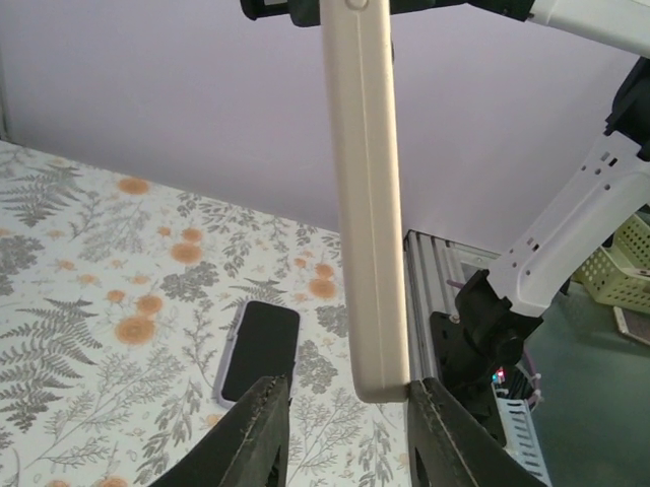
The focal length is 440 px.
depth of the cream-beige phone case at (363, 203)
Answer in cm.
8
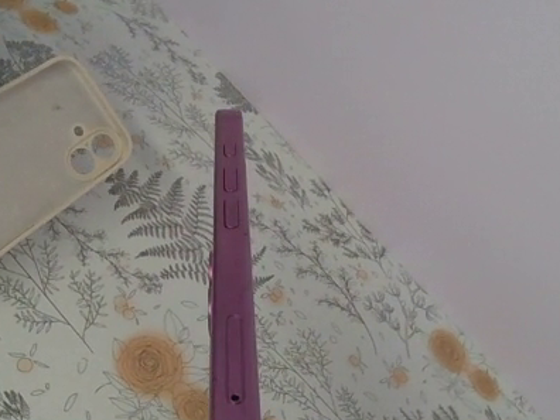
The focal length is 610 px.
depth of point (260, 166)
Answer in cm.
55
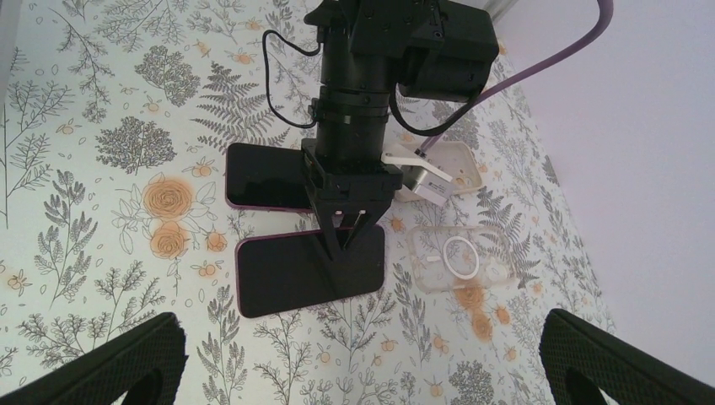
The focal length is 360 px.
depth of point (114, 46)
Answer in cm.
36
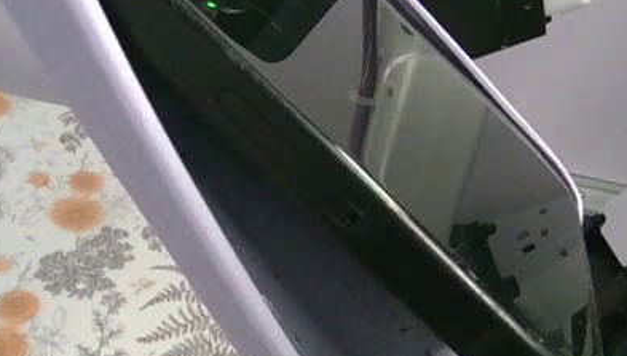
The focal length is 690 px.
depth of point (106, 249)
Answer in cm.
54
